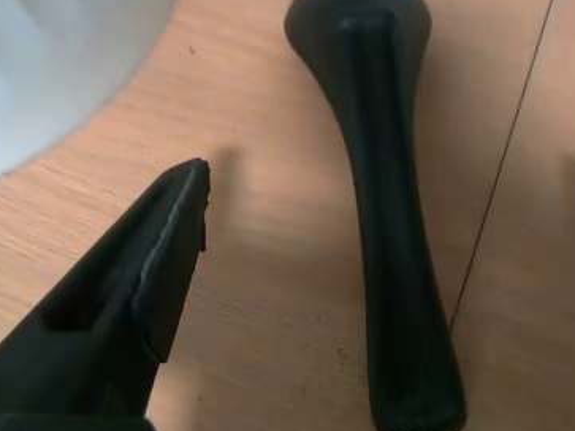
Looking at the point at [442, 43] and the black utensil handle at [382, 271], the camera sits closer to the black utensil handle at [382, 271].
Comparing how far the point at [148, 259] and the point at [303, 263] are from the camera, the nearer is the point at [148, 259].
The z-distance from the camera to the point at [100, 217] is seventeen centimetres.
